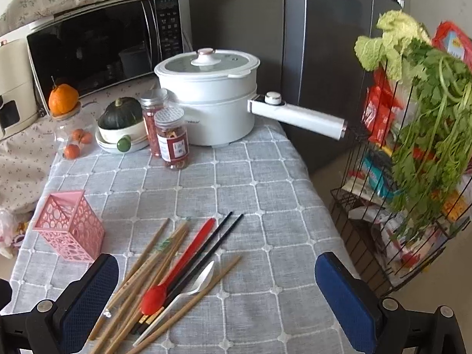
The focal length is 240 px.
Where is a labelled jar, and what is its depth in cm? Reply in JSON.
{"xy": [172, 136], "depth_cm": 43.1}
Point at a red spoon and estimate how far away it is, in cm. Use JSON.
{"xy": [153, 300], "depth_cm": 27.5}
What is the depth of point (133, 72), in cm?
61.1
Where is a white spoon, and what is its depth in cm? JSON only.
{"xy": [204, 278], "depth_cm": 31.0}
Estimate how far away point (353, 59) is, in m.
0.626
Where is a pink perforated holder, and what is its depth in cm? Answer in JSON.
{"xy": [76, 245], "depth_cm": 29.1}
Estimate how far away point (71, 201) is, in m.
0.321
